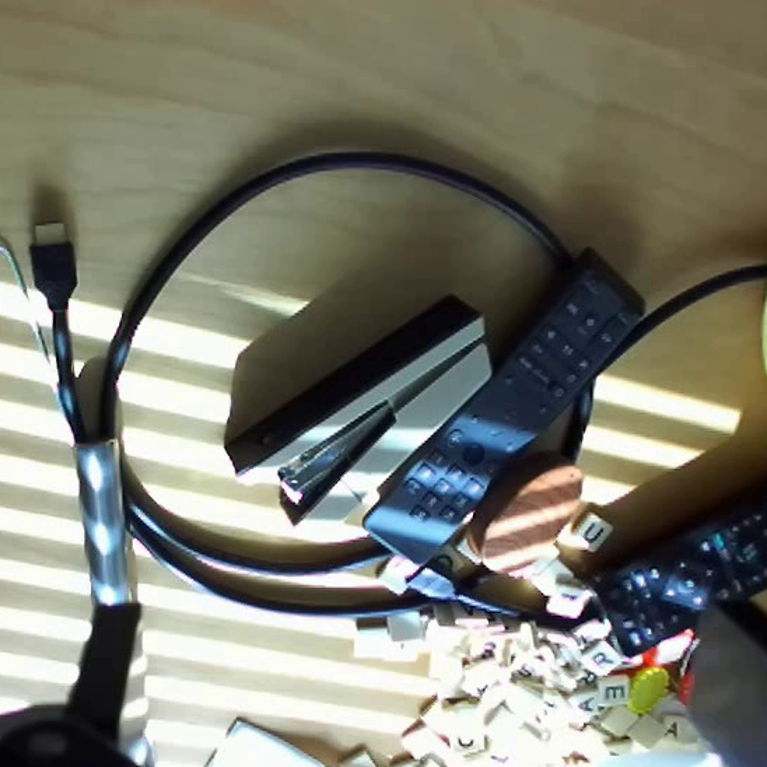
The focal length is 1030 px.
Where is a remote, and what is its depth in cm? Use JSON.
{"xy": [433, 491], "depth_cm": 53.5}
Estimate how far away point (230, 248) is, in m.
0.497
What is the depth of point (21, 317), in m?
0.495
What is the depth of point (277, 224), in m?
0.495
